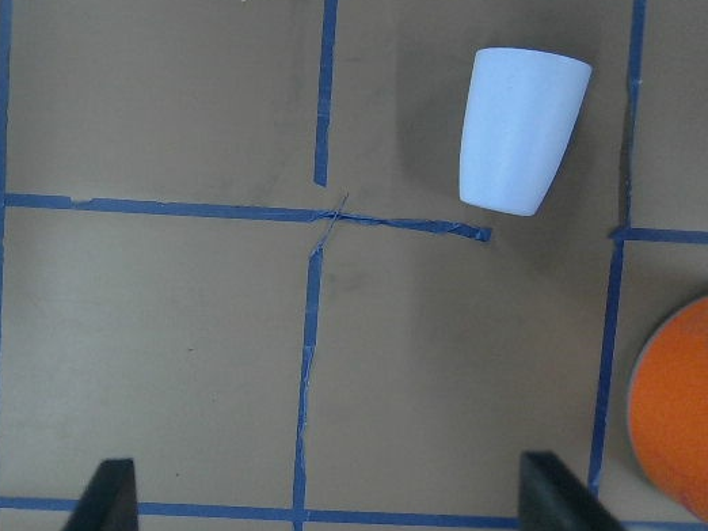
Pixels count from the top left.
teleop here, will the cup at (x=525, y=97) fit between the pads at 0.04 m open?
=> No.
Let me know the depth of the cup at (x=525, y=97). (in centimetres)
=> About 42 cm.
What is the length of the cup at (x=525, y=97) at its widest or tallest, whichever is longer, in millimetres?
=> About 106 mm.
